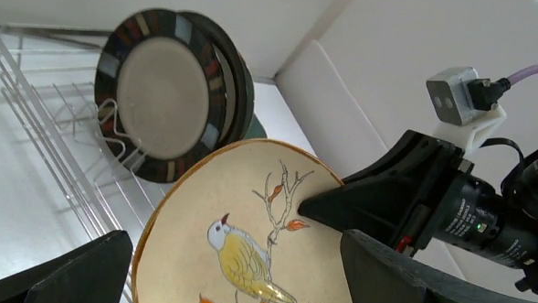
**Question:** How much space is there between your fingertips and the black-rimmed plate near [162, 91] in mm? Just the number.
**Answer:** 375

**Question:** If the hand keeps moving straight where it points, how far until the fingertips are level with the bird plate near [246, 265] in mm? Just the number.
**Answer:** 58

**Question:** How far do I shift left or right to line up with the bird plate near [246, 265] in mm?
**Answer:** 4 right

